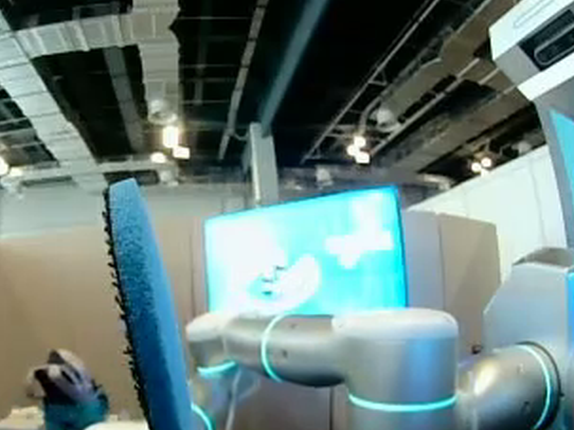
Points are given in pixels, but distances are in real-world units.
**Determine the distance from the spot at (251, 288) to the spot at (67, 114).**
473.5 cm

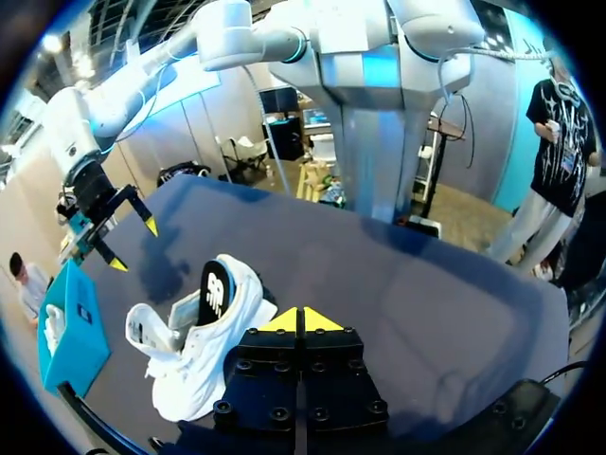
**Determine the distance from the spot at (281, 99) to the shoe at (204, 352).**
260.9 cm

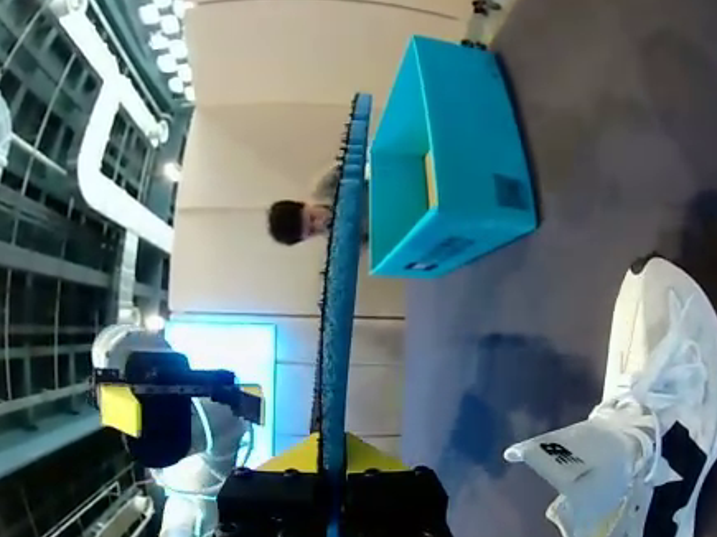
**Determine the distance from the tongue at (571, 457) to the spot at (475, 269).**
44.6 cm

